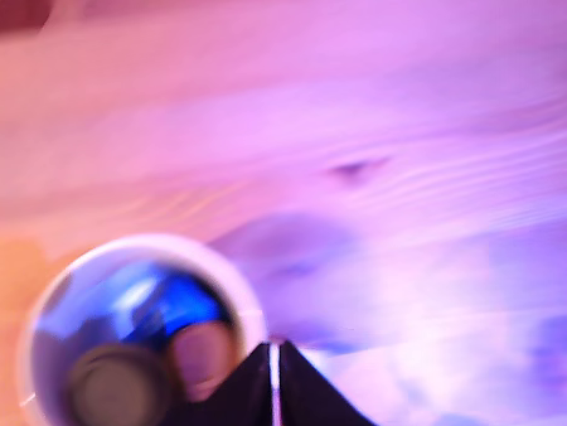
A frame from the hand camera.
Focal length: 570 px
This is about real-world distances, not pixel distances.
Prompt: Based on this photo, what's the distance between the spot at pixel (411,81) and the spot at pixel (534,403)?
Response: approximately 178 mm

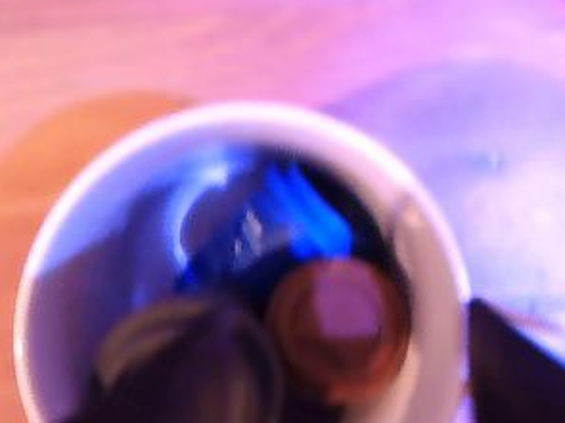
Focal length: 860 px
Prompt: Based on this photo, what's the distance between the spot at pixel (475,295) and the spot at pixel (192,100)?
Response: approximately 95 mm

